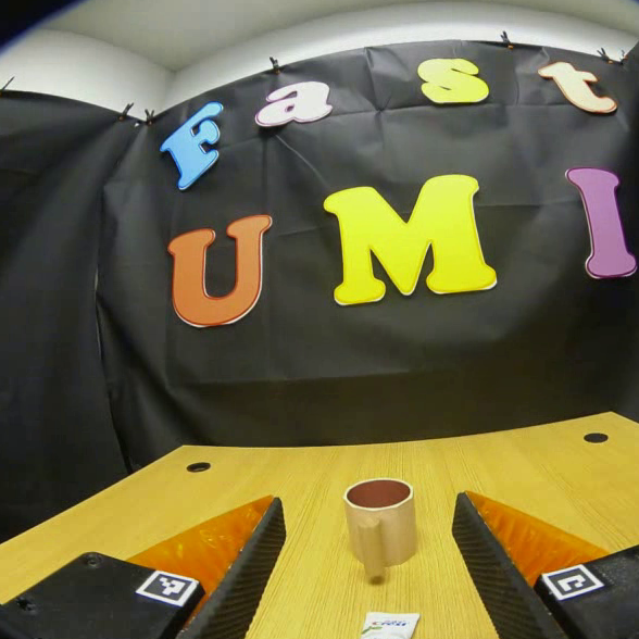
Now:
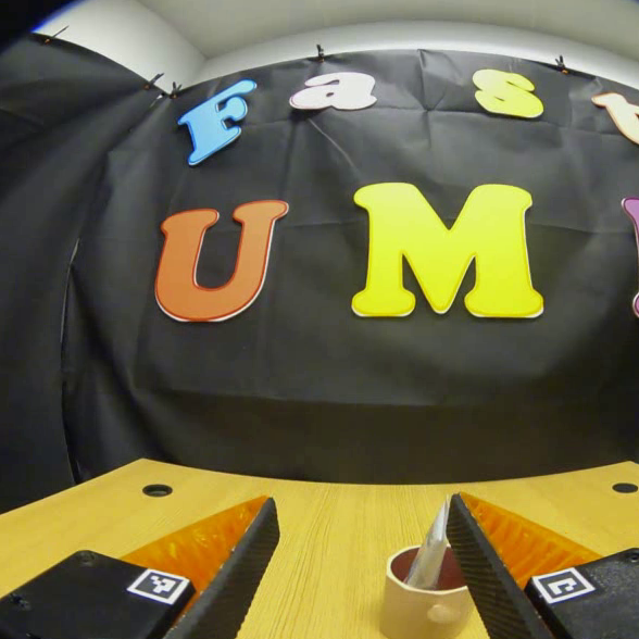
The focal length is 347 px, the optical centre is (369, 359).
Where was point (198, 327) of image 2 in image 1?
[214, 330]
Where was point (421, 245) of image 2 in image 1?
[384, 239]
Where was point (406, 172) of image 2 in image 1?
[365, 175]
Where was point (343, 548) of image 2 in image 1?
[340, 488]
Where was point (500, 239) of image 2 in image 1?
[452, 224]
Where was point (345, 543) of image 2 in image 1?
[342, 486]
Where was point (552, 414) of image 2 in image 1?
[519, 372]
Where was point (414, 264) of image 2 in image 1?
[380, 256]
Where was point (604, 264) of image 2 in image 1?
[553, 233]
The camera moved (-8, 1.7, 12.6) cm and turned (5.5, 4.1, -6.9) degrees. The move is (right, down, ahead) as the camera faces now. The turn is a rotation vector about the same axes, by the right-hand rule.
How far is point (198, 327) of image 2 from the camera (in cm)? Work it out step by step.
Same point in image 1: (214, 330)
Lens distortion: too large to triangulate
Depth by eye ~ 59.5 cm
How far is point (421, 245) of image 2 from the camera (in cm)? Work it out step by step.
Same point in image 1: (384, 239)
Lens distortion: too large to triangulate
Depth by eye ~ 58.0 cm
